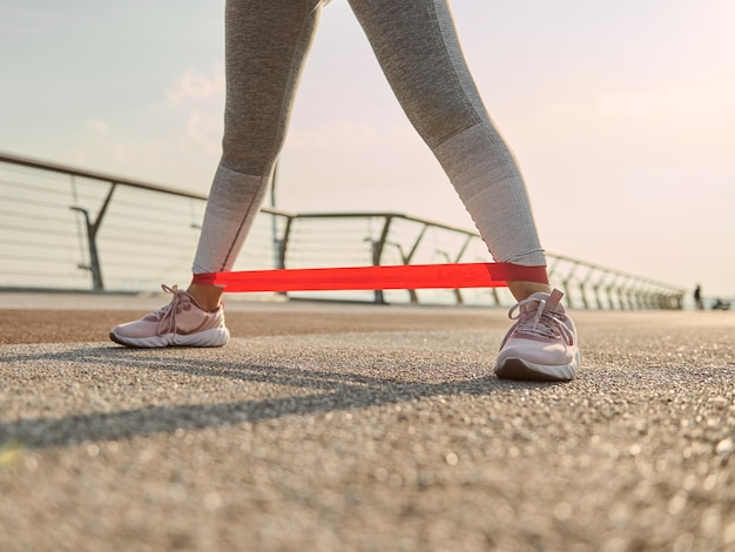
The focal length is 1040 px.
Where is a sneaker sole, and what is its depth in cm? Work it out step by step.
Pixel: (176, 340)
Edges: (112, 340), (229, 337)
Span in the image = sqrt((229 - 112)^2 + (340 - 337)^2) = 117 px
True span ≈ 25.0 cm
Distance = focal length * true span / span in the image = 1040 * 25.0 / 117 = 222.2 cm
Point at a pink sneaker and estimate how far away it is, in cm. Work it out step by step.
Pixel: (175, 325)
Edges: (110, 331), (223, 321)
Span in the image = sqrt((223 - 110)^2 + (331 - 321)^2) = 113 px
True span ≈ 24.0 cm
Distance = focal length * true span / span in the image = 1040 * 24.0 / 113 = 220.9 cm
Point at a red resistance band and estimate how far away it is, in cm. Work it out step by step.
Pixel: (377, 277)
Edges: (194, 281), (543, 274)
Span in the image = sqrt((543 - 194)^2 + (281 - 274)^2) = 349 px
True span ≈ 67.9 cm
Distance = focal length * true span / span in the image = 1040 * 67.9 / 349 = 202.3 cm
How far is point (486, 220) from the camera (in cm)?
182.6
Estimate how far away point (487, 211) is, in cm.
182.2
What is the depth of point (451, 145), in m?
1.821
